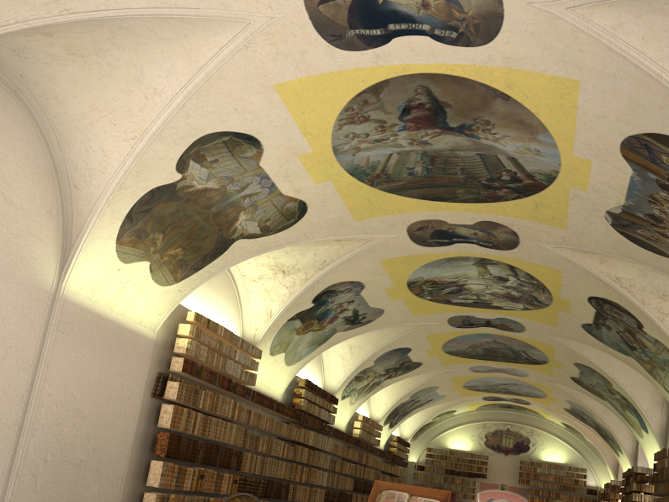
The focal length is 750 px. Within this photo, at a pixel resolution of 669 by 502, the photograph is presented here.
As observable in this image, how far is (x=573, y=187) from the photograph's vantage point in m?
12.7

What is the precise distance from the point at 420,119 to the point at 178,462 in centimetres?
921

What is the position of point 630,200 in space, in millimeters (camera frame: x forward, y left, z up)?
(12053, -4741, 804)

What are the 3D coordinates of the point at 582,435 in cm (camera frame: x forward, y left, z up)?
(3847, -1288, -961)

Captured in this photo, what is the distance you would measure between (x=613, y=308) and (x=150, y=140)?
11455mm

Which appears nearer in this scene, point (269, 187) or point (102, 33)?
point (102, 33)

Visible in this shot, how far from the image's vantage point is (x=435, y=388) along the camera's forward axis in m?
33.7

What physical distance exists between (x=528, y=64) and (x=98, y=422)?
9152mm

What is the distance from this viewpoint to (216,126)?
37.9 feet

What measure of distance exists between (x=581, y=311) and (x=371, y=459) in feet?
49.1

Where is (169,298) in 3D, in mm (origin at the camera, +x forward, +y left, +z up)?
(14660, 3255, -948)

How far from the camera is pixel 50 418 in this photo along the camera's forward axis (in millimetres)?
11676

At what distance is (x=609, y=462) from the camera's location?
37399 mm

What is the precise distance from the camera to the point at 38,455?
1144 cm

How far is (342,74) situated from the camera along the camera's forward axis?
10817 mm

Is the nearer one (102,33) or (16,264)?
(102,33)

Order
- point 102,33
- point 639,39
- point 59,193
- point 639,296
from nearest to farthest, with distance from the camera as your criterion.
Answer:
point 639,39, point 102,33, point 59,193, point 639,296

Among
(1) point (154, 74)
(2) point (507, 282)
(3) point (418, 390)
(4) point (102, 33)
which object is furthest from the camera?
(3) point (418, 390)

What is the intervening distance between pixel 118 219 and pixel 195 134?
2003mm

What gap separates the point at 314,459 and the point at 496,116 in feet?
49.8

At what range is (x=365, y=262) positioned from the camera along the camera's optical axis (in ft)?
59.2

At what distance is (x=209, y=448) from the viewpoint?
16022 mm

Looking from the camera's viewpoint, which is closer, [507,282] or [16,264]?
[16,264]
